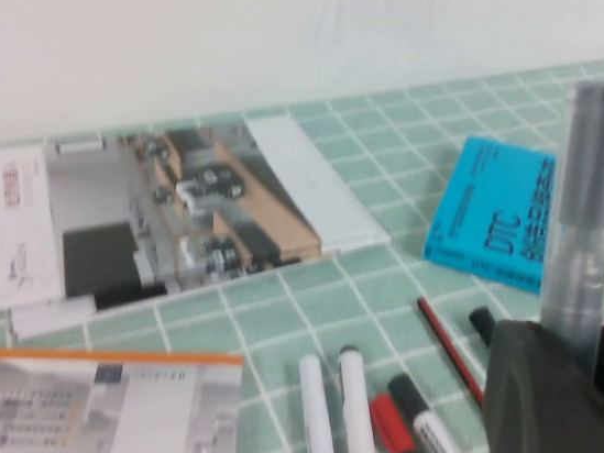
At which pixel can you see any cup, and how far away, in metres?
I can't spot any cup.
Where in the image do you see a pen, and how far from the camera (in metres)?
(595,213), 0.094 metres
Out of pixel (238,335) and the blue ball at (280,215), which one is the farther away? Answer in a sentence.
I can't tell, because I don't see any blue ball.
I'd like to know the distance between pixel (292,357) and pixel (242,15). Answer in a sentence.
It comes to 0.333 metres.
